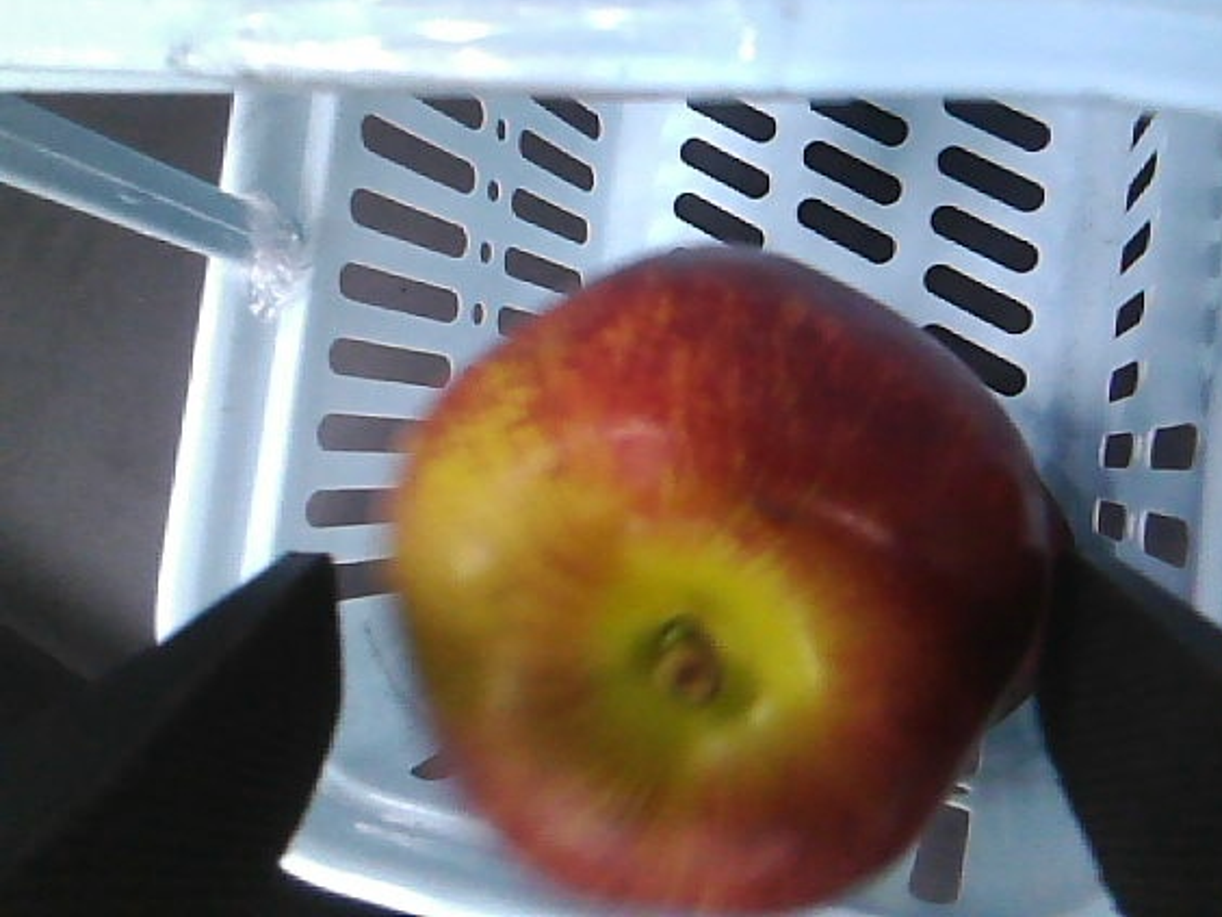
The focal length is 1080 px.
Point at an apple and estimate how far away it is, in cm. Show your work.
Position in the image: (726, 579)
Opposite edges: (524, 857), (878, 306)
Apparent size = √((878 − 524)² + (857 − 306)²) = 655 px
Actual size ≈ 6.9 cm
Distance = focal length × actual size / apparent size = 1080 × 6.9 / 655 = 11.4 cm
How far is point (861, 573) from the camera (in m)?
0.11
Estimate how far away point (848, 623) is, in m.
0.11
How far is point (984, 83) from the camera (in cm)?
9.0
